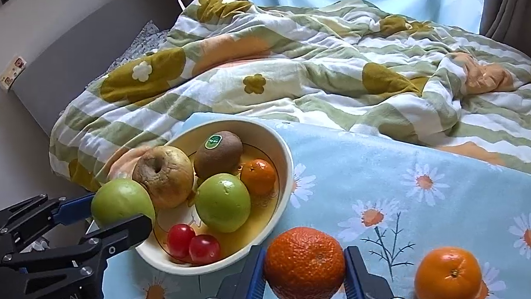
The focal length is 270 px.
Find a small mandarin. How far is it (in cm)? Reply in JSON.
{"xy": [260, 176], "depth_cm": 26.0}
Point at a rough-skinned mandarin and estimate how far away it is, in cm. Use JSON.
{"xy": [305, 266], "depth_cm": 10.3}
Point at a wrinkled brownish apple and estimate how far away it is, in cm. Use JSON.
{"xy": [164, 176], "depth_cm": 24.4}
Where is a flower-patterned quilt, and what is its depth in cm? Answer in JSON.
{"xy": [323, 75], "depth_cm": 66.9}
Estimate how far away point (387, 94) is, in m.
0.61
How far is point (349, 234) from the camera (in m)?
0.25
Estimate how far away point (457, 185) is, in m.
0.26
